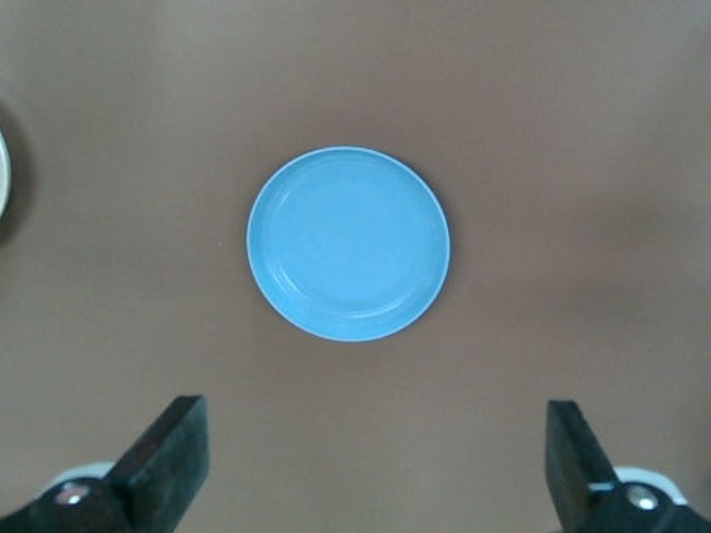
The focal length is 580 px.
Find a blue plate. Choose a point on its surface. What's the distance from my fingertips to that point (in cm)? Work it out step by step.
Where the fingertips would meet: pixel (382, 414), depth: about 16.4 cm
Blue plate: pixel (350, 244), depth: about 58.2 cm
Ahead = object depth - fingertip depth = 58.2 - 16.4 = 41.8 cm
Right of the fingertips: about -6.0 cm
Down from the fingertips: about -1.9 cm
Total distance = sqrt(ahead^2 + right^2 + down^2) = sqrt(41.8^2 + (-6.0)^2 + (-1.9)^2) = 42.3 cm
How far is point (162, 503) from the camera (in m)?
0.123
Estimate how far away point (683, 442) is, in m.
0.621
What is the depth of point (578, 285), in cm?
58.8
